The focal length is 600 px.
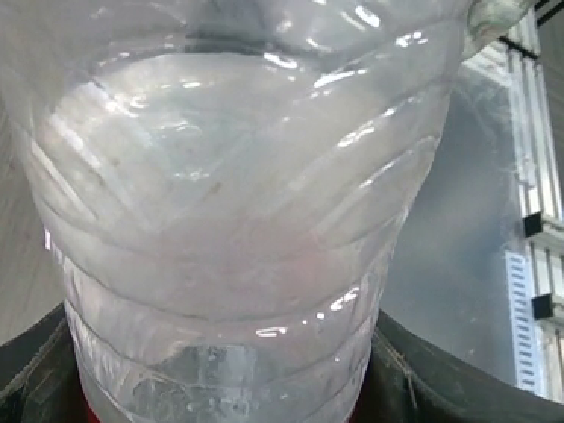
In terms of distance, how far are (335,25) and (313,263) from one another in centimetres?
3.3

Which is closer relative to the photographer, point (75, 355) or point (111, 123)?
point (111, 123)

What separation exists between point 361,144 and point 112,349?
0.155ft

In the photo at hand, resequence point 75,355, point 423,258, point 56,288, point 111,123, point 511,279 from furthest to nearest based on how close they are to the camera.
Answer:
point 511,279 > point 423,258 > point 56,288 > point 75,355 > point 111,123

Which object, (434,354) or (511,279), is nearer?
(434,354)

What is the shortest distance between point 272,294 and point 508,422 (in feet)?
0.109

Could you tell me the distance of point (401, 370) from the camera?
0.294 ft

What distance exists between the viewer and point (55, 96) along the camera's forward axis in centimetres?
8.0

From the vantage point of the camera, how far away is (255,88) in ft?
0.264

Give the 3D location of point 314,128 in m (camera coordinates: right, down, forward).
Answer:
(0.004, -0.011, 0.081)

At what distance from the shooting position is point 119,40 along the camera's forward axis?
0.080m

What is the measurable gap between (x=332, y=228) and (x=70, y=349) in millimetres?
50

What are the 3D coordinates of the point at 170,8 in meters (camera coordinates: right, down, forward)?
(-0.015, -0.027, 0.080)

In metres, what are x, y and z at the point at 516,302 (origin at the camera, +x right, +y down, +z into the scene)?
(0.283, 0.111, 0.745)

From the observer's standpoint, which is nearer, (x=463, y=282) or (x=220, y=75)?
(x=220, y=75)

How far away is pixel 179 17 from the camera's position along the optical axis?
8.0 centimetres

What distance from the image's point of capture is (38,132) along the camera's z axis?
0.080 meters

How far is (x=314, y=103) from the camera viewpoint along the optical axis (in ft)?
0.266

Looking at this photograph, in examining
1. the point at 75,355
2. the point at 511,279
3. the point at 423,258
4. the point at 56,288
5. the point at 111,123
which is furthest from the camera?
the point at 511,279

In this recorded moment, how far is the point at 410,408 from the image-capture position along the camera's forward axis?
0.264ft

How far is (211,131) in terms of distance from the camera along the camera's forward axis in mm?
78

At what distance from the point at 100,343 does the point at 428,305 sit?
1.996 feet
